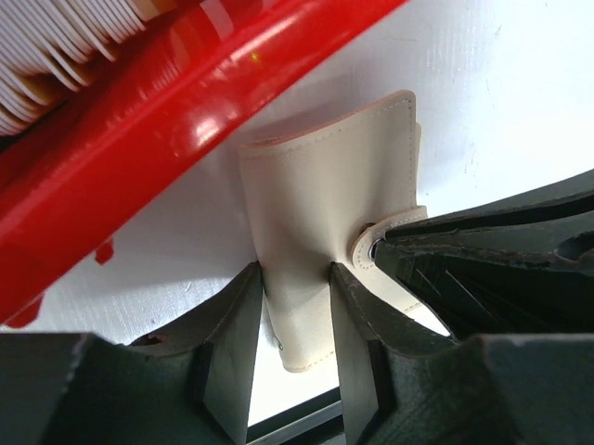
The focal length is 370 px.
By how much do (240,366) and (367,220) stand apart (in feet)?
0.261

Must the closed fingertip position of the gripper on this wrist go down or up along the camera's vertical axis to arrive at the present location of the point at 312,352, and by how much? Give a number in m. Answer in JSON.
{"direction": "down", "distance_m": 0.041}

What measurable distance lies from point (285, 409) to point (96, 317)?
0.374 ft

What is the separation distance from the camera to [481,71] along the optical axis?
0.484ft

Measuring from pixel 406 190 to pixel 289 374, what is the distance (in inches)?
4.31

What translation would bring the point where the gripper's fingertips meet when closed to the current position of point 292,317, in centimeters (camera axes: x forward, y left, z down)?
(1.1, -0.1, 2.1)

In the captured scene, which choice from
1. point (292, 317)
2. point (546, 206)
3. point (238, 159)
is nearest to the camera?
point (546, 206)

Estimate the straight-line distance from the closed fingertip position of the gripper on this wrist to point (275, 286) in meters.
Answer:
0.009

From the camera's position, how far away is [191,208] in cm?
12.9

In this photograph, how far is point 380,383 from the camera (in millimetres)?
61

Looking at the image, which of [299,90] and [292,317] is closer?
[299,90]

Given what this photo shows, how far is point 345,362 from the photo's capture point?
0.354ft

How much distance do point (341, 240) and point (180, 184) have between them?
6.6 cm

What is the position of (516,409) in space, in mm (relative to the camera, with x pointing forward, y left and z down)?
(30, -18, 15)

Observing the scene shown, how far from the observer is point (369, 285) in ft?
0.559

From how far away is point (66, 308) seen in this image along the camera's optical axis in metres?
0.126

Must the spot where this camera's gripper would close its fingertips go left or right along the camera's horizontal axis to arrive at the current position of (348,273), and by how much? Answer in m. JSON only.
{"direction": "right", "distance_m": 0.021}

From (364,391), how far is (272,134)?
88mm

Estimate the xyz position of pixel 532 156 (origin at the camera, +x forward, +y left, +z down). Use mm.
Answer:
(181, -120, -38)

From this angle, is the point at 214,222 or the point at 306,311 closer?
the point at 214,222

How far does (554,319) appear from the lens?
0.096m

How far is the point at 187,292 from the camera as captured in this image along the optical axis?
0.469 ft

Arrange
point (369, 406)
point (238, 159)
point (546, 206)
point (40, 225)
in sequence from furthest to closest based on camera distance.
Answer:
point (238, 159), point (546, 206), point (369, 406), point (40, 225)

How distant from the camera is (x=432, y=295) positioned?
134mm

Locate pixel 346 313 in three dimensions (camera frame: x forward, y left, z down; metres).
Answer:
(0.103, -0.015, 0.024)

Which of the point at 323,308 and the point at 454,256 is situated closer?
the point at 454,256

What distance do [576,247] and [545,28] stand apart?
0.112 meters
